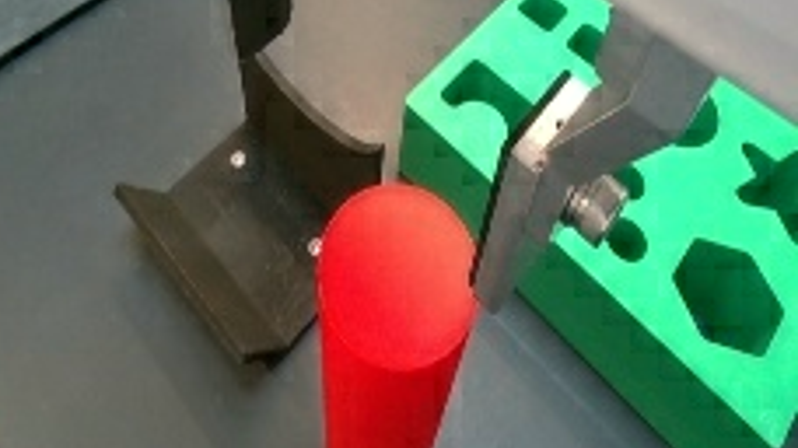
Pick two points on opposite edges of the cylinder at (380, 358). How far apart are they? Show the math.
Real size ≈ 4.2 cm
Opposite edges: (323, 358), (460, 358)
Size in the image = 460 - 323 = 137 px
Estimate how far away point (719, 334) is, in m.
0.32
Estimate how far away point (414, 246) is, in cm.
16.9
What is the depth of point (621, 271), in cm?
28.3
